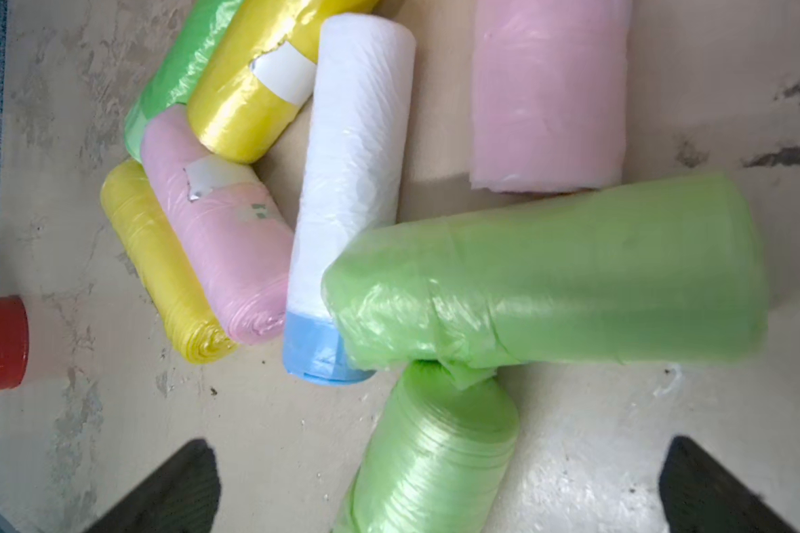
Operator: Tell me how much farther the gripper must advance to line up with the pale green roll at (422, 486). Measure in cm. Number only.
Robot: 3.9
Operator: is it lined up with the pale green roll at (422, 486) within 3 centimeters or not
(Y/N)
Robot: N
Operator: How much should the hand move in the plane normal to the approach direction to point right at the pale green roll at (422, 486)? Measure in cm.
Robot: 0.6 left; 6.0 down
